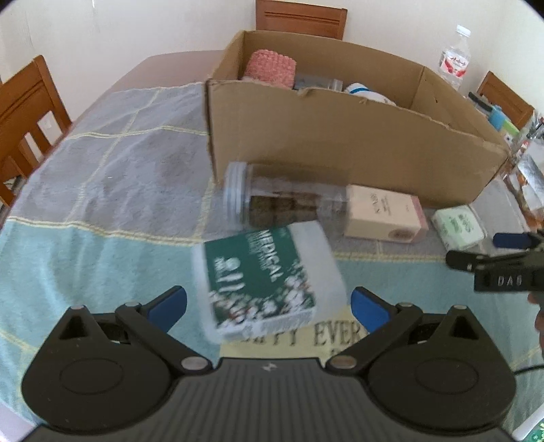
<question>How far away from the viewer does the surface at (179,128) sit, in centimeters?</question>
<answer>27.9 centimeters</answer>
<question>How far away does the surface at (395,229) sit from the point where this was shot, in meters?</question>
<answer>0.195 meters</answer>
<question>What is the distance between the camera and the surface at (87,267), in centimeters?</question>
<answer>16.7 centimeters</answer>
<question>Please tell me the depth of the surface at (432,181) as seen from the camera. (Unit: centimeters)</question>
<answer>19.9 centimeters</answer>
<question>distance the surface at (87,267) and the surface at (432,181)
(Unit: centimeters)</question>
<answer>31.4 centimeters</answer>
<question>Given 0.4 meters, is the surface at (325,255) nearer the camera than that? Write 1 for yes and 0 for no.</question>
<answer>1</answer>
